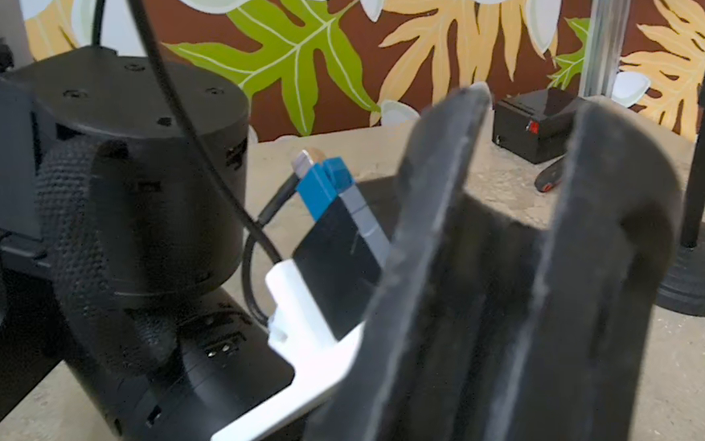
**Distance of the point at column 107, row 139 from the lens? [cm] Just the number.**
17.3

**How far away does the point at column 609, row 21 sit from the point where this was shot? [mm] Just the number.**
707

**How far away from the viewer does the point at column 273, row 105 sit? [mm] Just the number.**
658

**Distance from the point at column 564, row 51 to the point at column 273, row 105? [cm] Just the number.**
41.6

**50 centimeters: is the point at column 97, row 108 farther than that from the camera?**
no

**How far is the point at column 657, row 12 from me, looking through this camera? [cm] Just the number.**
64.8

